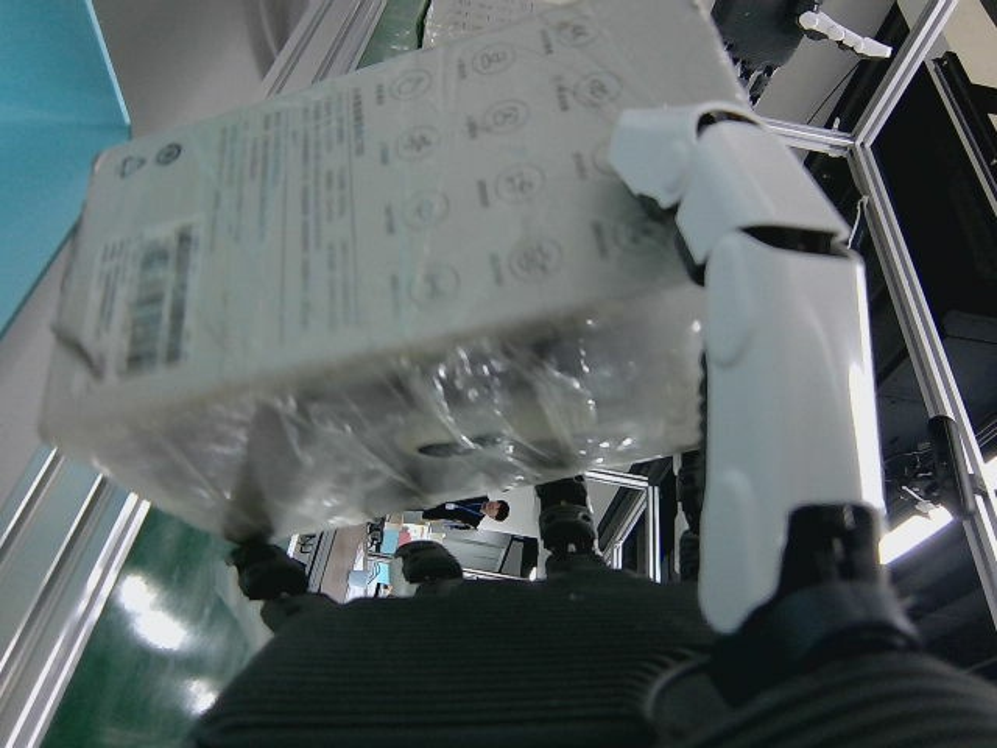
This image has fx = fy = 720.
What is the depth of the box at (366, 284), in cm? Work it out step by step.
Physical span ≈ 12.5 cm
Opposite edges: (56, 352), (664, 219)
Span in the image = √((664 - 56)² + (352 - 219)²) = 622 px
Depth = focal length × physical span / span in the image = 720 × 12.5 / 622 = 14.5 cm
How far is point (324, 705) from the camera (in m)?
0.087
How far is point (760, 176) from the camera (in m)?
0.098
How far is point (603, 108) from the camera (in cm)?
14.8
